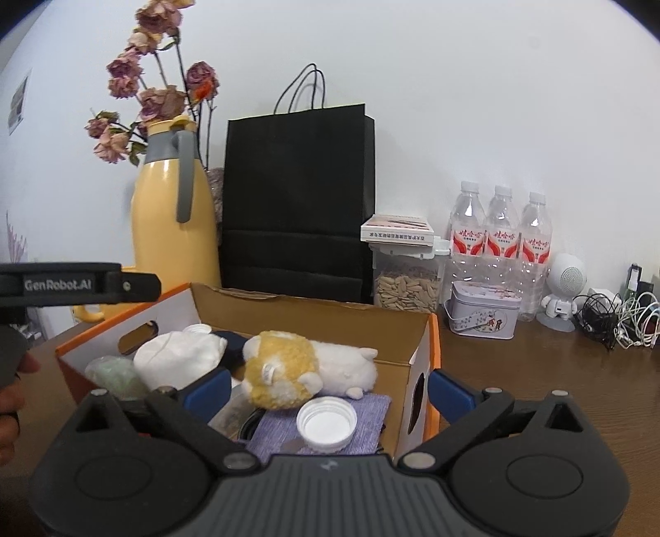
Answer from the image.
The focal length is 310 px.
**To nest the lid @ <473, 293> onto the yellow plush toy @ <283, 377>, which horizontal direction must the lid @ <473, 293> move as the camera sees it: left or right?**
left

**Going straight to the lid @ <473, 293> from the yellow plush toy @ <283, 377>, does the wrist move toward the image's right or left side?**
right

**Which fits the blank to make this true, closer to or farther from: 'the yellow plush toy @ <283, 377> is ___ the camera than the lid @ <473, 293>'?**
closer to

